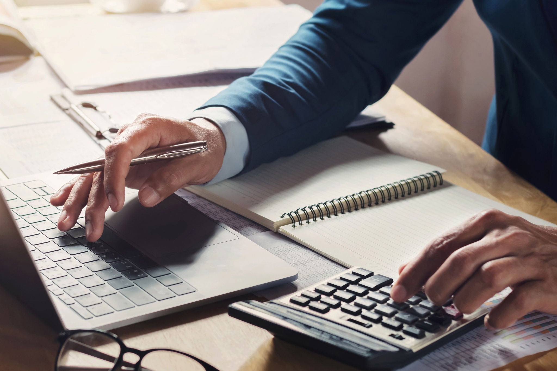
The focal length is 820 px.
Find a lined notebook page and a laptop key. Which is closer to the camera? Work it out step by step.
Lined notebook page: pixel (311, 179), depth ≈ 73.7 cm
Laptop key: pixel (154, 289), depth ≈ 55.4 cm
Compare the depths: 55.4 < 73.7
Answer: laptop key
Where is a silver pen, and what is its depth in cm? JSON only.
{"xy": [142, 158], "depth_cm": 64.6}
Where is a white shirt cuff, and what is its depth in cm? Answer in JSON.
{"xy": [231, 139], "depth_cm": 73.1}
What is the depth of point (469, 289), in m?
0.53
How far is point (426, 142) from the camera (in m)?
0.86
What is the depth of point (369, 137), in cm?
86.2
